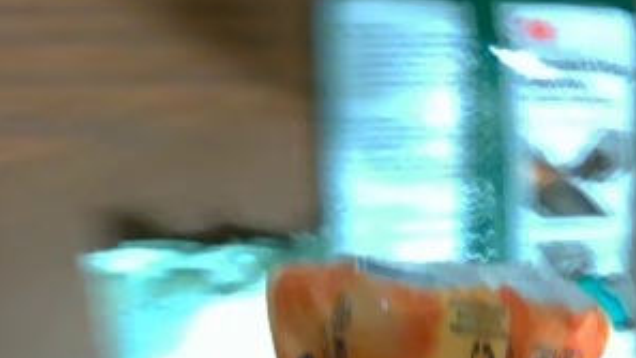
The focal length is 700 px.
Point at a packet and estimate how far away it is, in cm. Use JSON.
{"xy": [480, 16], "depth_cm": 27.7}
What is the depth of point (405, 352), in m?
0.07
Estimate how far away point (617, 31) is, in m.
0.29
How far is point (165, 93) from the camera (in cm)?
26.2
